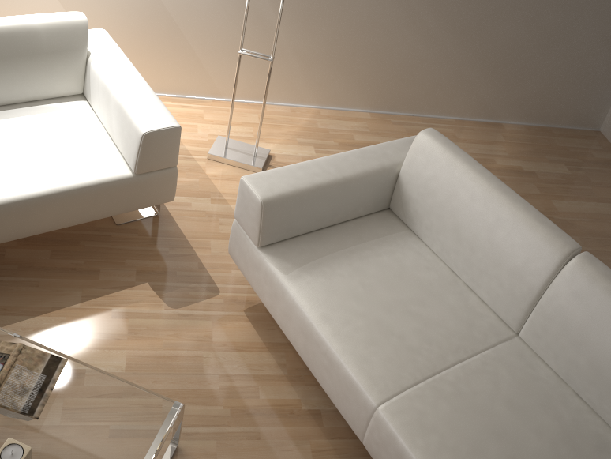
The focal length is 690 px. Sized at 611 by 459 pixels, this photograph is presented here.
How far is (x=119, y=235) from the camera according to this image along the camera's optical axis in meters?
2.98

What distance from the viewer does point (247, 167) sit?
11.4 ft

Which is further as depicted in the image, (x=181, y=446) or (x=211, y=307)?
(x=211, y=307)

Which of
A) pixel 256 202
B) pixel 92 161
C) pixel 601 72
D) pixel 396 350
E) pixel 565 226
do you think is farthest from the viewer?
pixel 601 72

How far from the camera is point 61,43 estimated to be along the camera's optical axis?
2.84 m

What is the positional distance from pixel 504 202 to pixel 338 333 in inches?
28.5

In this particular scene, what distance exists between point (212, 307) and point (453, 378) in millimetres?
991

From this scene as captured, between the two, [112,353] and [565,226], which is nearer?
[112,353]

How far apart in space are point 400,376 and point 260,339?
2.24ft

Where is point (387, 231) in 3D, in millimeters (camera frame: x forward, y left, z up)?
(2703, -312, -5)

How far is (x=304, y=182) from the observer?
253 centimetres

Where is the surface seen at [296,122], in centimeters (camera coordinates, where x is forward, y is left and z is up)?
(391, 5, 61)

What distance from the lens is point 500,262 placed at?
2422 mm

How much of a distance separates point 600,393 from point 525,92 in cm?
243

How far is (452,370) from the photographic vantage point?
226 centimetres

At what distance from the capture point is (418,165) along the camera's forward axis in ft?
8.72

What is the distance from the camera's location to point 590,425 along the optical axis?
7.27 ft

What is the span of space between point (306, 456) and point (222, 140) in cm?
172

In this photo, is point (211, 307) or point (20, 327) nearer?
point (20, 327)

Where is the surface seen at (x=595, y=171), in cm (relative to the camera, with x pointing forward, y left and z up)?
(410, -169, 34)

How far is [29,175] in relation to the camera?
2554 mm

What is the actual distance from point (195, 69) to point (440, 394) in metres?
2.33

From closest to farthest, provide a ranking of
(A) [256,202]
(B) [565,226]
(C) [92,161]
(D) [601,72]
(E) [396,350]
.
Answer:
1. (E) [396,350]
2. (A) [256,202]
3. (C) [92,161]
4. (B) [565,226]
5. (D) [601,72]
